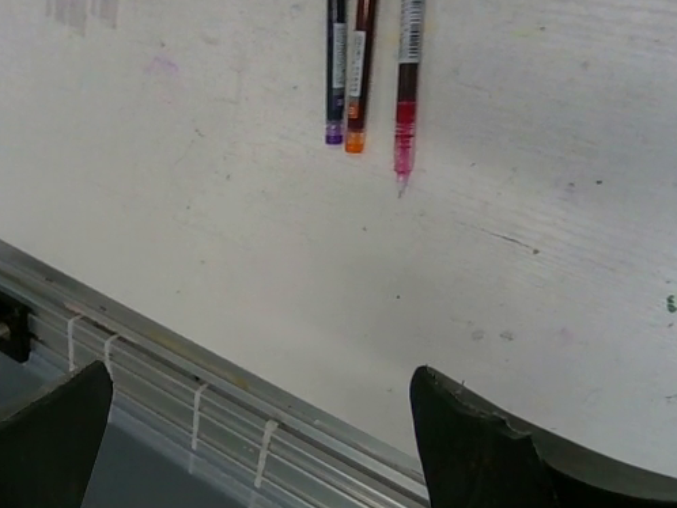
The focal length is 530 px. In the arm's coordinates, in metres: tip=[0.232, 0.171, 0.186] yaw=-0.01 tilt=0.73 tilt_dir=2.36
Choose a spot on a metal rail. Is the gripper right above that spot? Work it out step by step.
Metal rail: at (201, 389)
Going straight down, the gripper lands at: (443, 242)
Gap right in the image ≈ -0.180 m
Gap up in the image ≈ -0.151 m
Image right, in the arm's axes = (cos(yaw), sin(yaw)) = (cos(-0.01), sin(-0.01)) = (1.000, -0.010)
Image up, in the arm's axes = (-sin(yaw), cos(yaw)) = (0.010, 1.000)
Move = gap right × image right + gap up × image up = -0.180 × (1.000, -0.010) + (-0.151) × (0.010, 1.000) = (-0.182, -0.149) m
New position = tip + move = (0.232, 0.171) + (-0.182, -0.149) = (0.050, 0.022) m
Distance to move = √((-0.182)² + (-0.149)²) = 0.235 m
Lined up (within 0.02 m)? 0.235 ≥ 0.02, so no
